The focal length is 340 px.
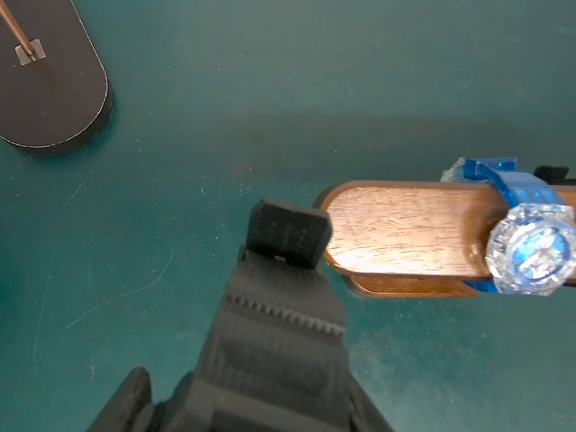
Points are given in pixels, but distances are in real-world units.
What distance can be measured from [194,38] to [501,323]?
1.312 ft

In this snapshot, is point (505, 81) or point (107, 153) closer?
point (107, 153)

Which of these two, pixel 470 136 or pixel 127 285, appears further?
pixel 470 136

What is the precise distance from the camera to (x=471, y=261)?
0.614ft

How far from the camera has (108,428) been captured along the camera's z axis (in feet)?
0.23

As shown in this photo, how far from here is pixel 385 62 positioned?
0.39 metres

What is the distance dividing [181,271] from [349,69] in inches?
10.67

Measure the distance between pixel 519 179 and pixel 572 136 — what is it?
29.1cm

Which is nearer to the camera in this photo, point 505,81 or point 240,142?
point 240,142

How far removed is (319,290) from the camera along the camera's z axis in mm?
89

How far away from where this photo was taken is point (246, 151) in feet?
1.11

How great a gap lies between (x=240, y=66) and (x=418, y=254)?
276mm

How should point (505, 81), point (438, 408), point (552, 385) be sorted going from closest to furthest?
point (438, 408)
point (552, 385)
point (505, 81)

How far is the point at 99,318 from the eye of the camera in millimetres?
274

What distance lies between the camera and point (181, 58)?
13.93 inches

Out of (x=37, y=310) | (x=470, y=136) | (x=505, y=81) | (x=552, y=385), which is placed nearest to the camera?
(x=37, y=310)

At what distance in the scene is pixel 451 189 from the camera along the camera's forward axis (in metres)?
0.18

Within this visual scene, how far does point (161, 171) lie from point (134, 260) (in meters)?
0.08

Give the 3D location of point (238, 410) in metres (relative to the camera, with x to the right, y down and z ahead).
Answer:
(-0.010, 0.034, 0.064)

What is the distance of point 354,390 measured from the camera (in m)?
0.09

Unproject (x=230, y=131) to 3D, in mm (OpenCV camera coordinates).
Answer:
(-60, -81, 341)

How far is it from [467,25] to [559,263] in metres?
0.35

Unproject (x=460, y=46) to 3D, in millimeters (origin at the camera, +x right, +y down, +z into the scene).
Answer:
(194, -184, 417)
